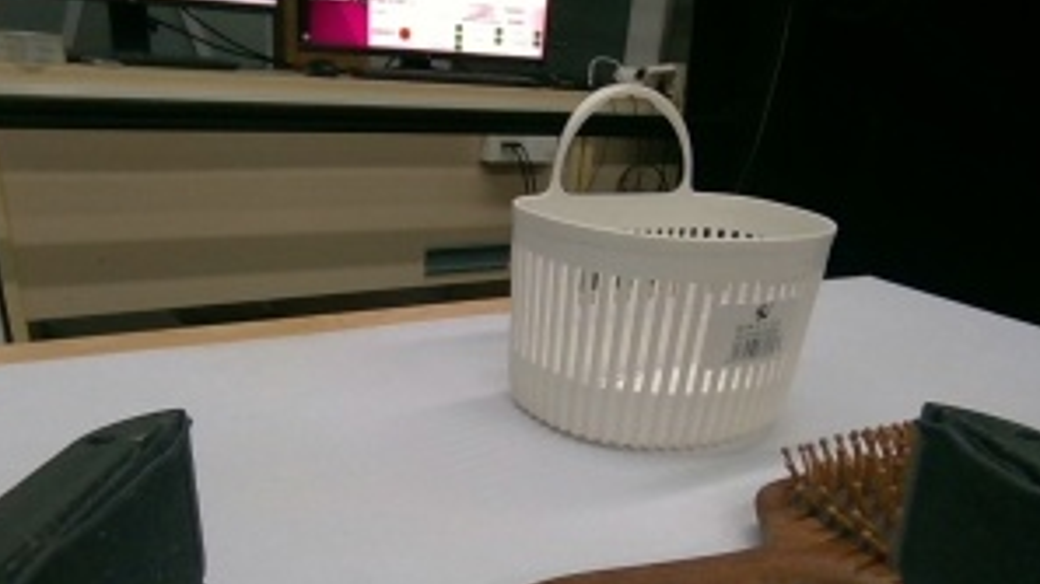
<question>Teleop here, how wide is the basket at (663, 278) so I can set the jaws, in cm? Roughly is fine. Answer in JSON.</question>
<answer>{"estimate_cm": 14}</answer>
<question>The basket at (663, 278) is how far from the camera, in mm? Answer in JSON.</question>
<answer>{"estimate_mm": 314}</answer>
